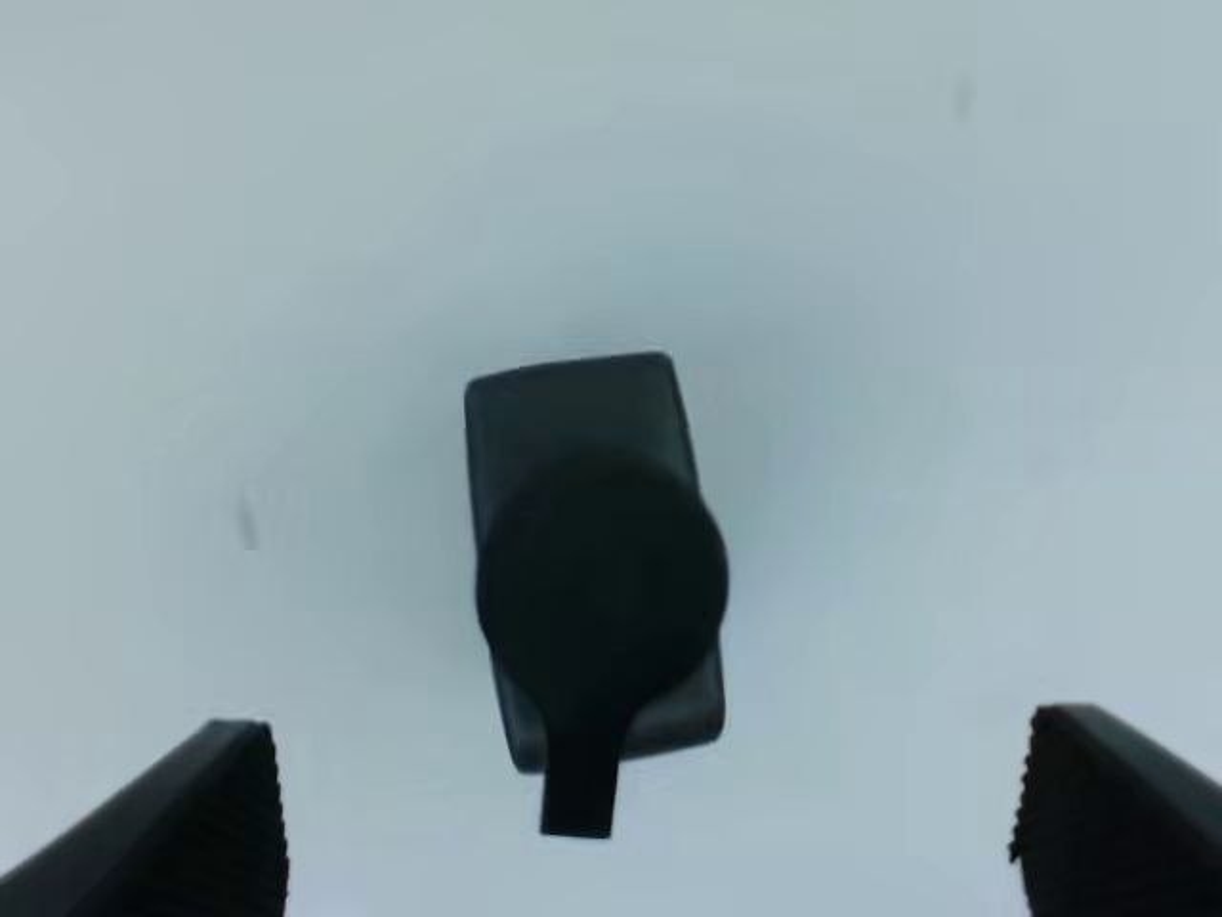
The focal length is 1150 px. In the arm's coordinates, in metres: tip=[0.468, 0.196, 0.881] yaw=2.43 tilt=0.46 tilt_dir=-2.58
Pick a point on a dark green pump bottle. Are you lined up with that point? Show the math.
Dark green pump bottle: at (594, 556)
Going straight down, the gripper lands at: (627, 720)
Error right in the image ≈ -0.004 m
Error up in the image ≈ 0.019 m
Image right, in the arm's axes = (cos(yaw), sin(yaw)) = (cos(2.43), sin(2.43)) = (-0.757, 0.653)
Image up, in the arm's axes = (-sin(yaw), cos(yaw)) = (-0.653, -0.757)
Move = error right × image right + error up × image up = -0.004 × (-0.757, 0.653) + 0.019 × (-0.653, -0.757) = (-0.009, -0.017) m
Target = tip + move = (0.468, 0.196) + (-0.009, -0.017) = (0.459, 0.179) m
Length of the move = √((-0.009)² + (-0.017)²) = 0.019 m
Lined up (within 0.02 m)? 0.019 < 0.02, so yes
